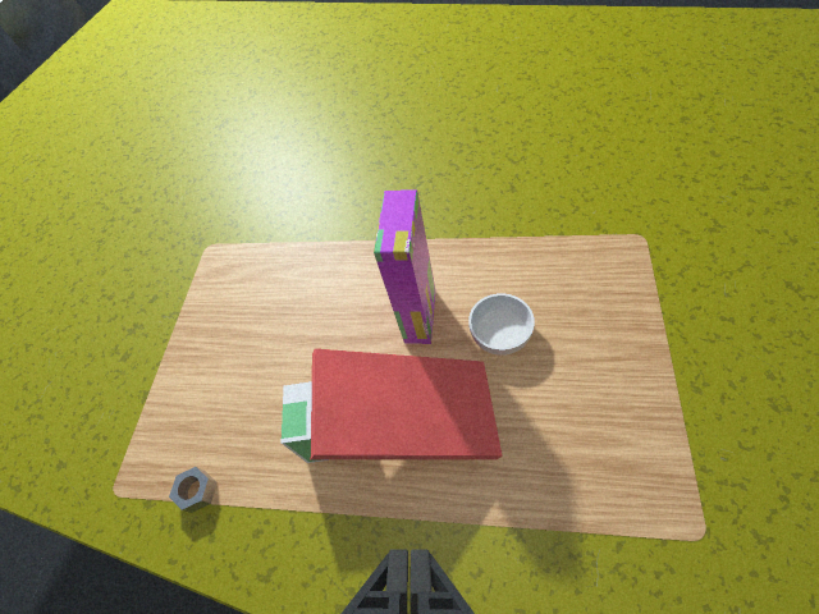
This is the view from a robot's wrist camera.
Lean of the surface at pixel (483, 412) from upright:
62 degrees
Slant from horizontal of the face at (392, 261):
90 degrees
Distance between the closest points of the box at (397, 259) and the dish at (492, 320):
0.04 metres
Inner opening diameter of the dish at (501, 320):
0.06 metres
